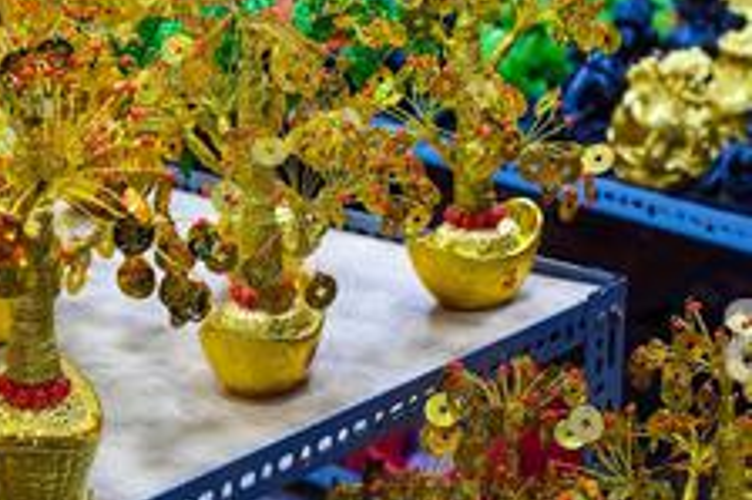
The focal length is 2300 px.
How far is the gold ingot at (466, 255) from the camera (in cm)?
247.3
